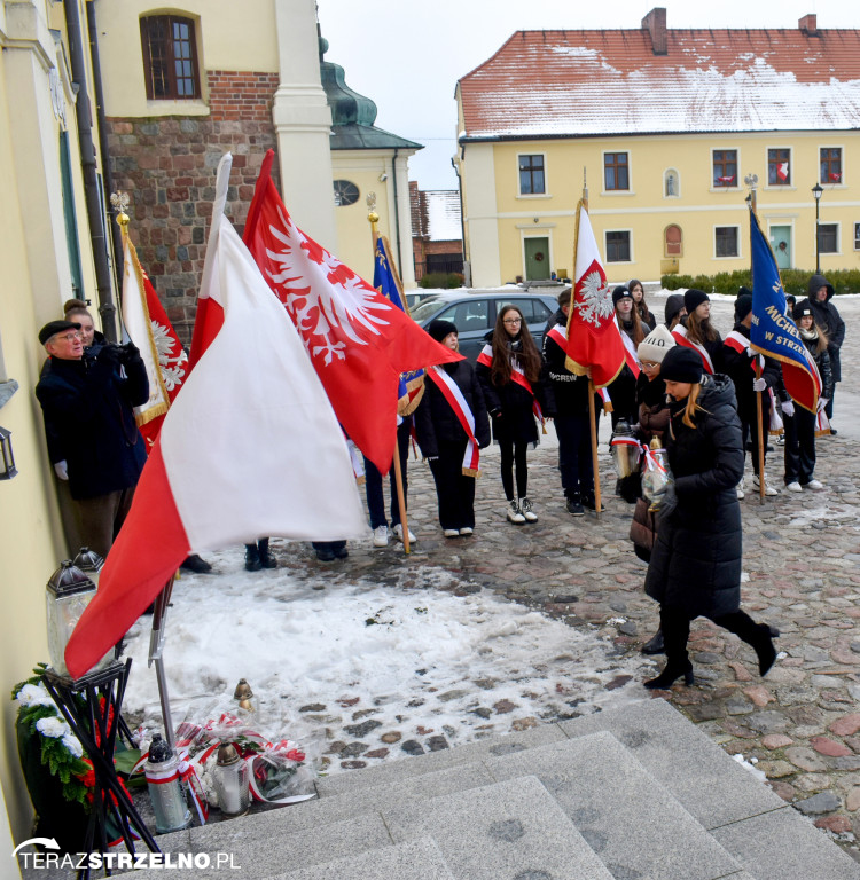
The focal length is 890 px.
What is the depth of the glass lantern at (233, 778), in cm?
379.1
